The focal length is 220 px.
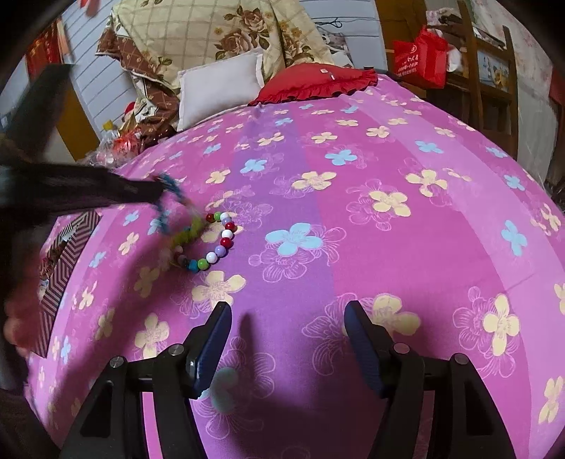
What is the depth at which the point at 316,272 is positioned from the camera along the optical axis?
0.487ft

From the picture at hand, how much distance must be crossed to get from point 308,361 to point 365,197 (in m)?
0.145

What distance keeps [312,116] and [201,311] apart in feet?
1.280

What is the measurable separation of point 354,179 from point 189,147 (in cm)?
40.7

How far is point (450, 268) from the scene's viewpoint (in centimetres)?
12.0

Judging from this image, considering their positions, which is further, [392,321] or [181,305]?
[181,305]

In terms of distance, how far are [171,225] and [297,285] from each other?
0.583 ft

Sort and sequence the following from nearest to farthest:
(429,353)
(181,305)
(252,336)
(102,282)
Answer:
(429,353) < (252,336) < (181,305) < (102,282)

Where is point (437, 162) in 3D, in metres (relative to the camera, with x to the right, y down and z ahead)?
(0.181, -0.105, 0.195)

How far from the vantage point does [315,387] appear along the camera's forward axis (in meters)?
0.101

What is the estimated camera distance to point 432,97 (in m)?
0.596

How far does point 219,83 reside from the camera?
2.261 feet

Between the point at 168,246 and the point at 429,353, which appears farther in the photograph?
the point at 168,246

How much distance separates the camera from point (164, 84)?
0.670m

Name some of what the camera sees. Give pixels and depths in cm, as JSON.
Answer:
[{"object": "bedspread", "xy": [371, 170], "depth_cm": 20.9}, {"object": "red cushion", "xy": [318, 83], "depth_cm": 45.2}, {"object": "white pillow", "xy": [219, 88], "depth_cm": 69.0}, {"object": "jewelry", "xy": [212, 240], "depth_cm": 19.6}]

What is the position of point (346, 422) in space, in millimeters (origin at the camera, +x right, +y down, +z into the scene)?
(32, 89, 84)

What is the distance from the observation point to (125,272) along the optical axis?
0.204 metres

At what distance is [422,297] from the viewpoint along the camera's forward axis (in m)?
0.116
